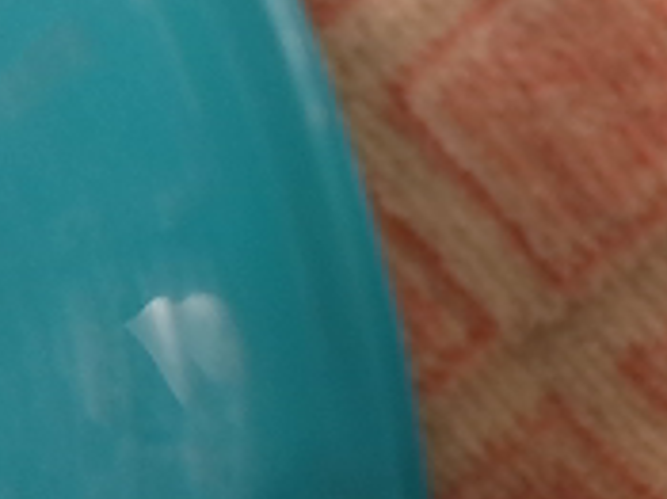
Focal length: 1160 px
So how far away from us is the spot at pixel x=40, y=180 in this picture in inches? Format: JSON

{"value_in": 3.1}

Please report the distance between the lens and the checked cloth at pixel x=657, y=169. Use inches. Format: JSON

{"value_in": 2.8}

What's the z-distance of the spot at pixel x=505, y=108 from the camera in inches? Format: JSON

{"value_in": 2.9}

Work out how far the spot at pixel x=62, y=184 is from the camera's viewpoint. Use inches. Format: JSON

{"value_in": 3.1}

